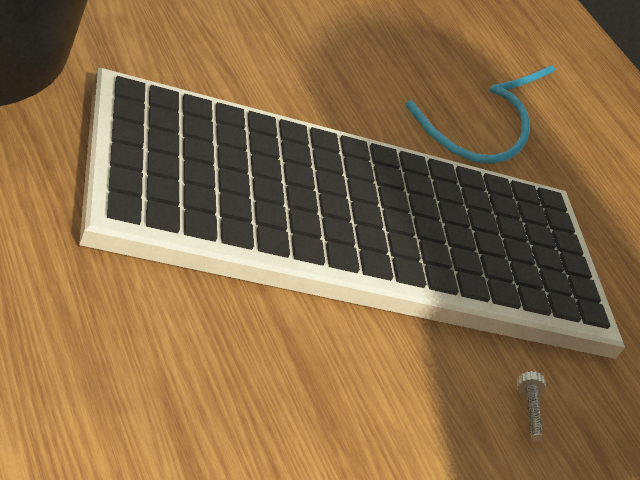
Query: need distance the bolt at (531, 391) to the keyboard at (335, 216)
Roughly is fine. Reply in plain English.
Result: 0.14 meters
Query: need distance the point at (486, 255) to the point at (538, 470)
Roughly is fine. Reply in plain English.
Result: 0.13 meters
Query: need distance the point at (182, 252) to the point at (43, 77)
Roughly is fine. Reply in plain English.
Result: 0.13 meters
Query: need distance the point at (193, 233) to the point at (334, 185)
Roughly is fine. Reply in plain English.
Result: 0.10 meters
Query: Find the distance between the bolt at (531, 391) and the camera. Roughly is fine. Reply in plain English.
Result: Roughly 0.57 meters.
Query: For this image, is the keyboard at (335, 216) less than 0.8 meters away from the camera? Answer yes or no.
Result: yes
